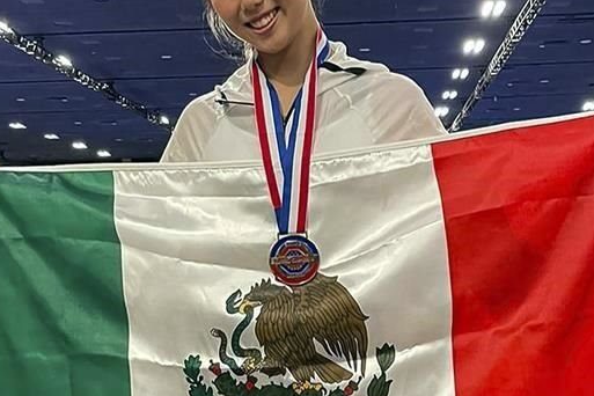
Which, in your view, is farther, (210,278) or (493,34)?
(493,34)

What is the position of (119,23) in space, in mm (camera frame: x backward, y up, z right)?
(-11982, 2436, -2479)

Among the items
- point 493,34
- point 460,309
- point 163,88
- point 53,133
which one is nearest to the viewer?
point 460,309

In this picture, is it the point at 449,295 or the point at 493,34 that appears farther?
the point at 493,34

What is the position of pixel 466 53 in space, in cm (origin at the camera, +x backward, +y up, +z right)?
(-1434, 245, 289)

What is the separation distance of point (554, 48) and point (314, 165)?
1354 centimetres

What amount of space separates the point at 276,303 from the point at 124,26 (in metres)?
11.4

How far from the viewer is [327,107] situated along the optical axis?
1340 millimetres

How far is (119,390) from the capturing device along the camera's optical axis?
1420 millimetres

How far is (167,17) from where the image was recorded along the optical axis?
38.2 feet

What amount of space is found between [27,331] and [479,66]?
48.3 feet

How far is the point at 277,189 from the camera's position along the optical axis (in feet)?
4.38

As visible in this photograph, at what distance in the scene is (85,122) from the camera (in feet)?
66.8

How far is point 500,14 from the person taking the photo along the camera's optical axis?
39.0 feet

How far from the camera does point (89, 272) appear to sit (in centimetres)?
148

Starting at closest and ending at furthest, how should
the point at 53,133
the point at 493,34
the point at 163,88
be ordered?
the point at 493,34
the point at 163,88
the point at 53,133

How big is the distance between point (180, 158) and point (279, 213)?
9.8 inches

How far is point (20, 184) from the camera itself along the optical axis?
1.55 metres

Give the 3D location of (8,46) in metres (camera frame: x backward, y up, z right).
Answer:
(-13.17, 2.31, -4.42)

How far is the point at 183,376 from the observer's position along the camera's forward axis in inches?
53.7

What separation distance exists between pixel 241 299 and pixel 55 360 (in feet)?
1.25

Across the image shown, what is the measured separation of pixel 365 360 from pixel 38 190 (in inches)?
27.2
